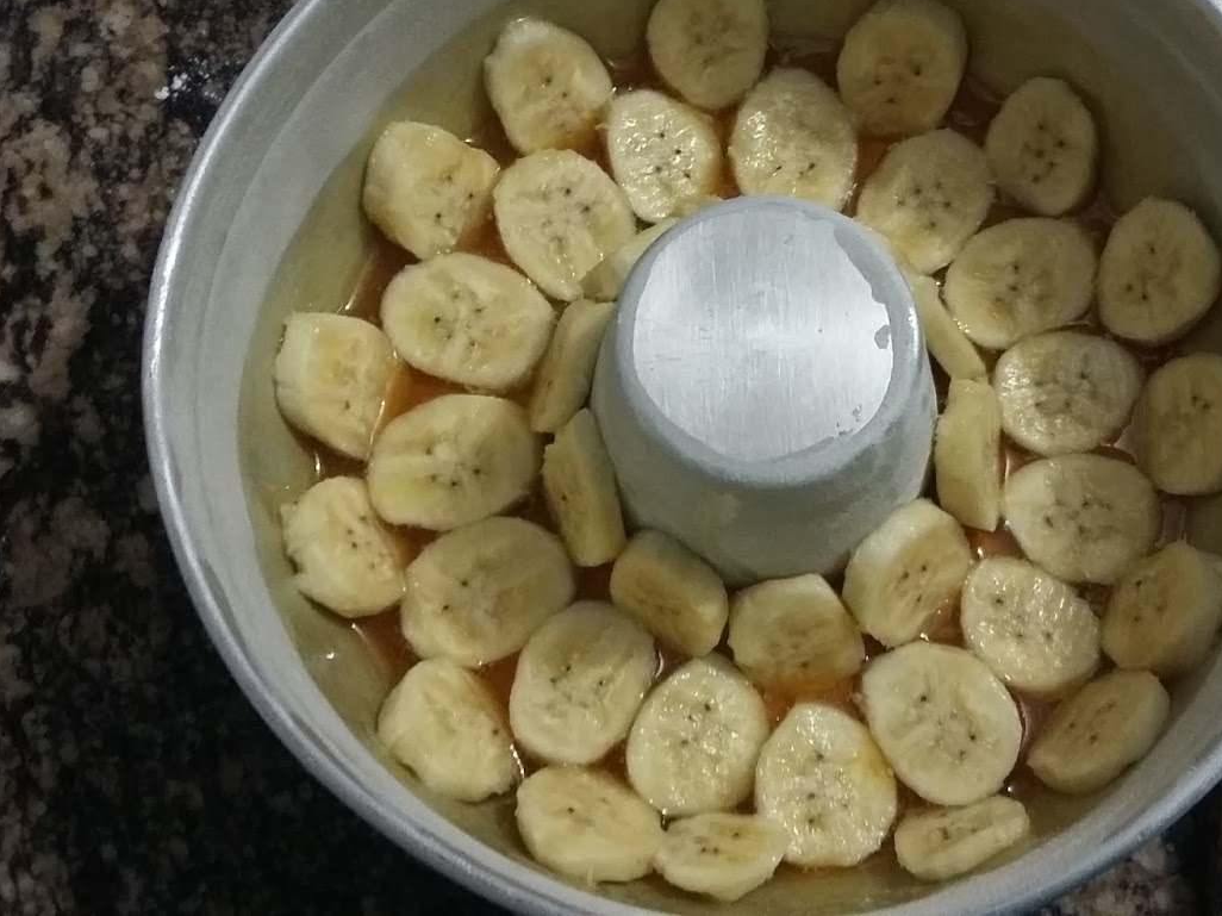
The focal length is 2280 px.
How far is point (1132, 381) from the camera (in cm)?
46.7
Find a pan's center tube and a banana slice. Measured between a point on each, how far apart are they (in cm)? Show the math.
Pan's center tube: at (767, 388), depth ≈ 42.6 cm
Banana slice: at (467, 322), depth ≈ 47.0 cm
Gap in the image plane ≈ 6.3 cm
Depth gap = 47.0 - 42.6 = 4.4 cm
Total distance = sqrt(gap in the image plane^2 + depth gap^2) = sqrt(6.3^2 + 4.4^2) = 7.7 cm
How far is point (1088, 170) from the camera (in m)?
0.474
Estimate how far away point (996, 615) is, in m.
0.453
